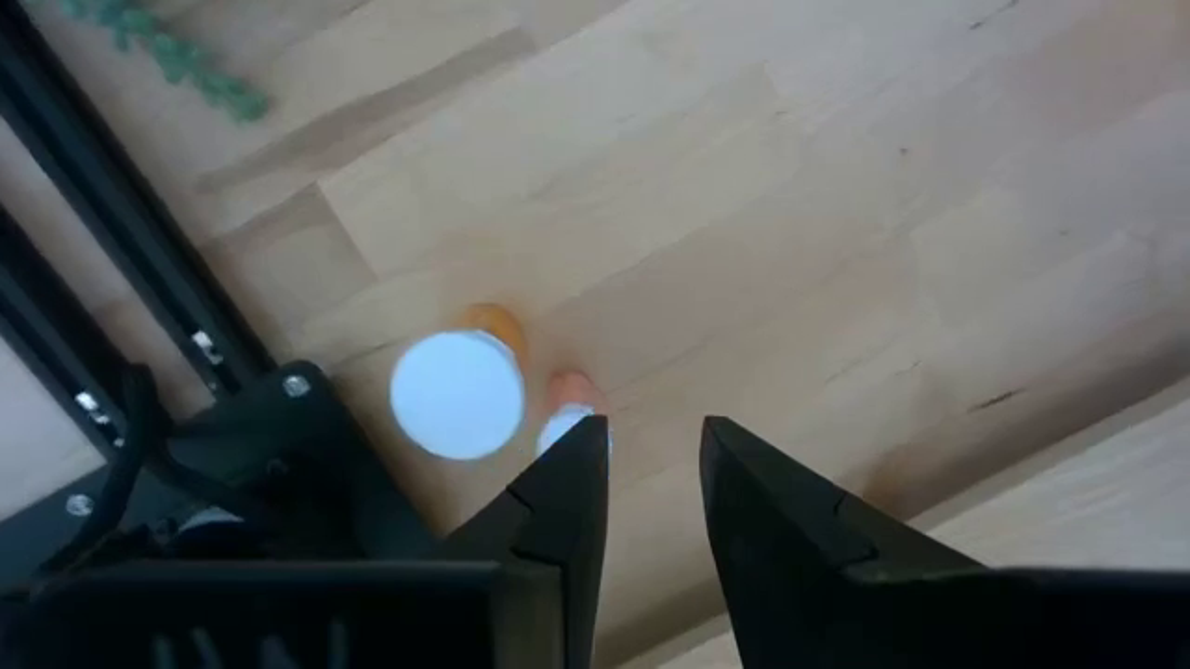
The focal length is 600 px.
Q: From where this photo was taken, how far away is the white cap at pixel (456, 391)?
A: It's roughly 8.1 in from the lens.
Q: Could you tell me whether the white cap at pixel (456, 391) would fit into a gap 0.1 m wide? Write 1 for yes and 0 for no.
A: 1
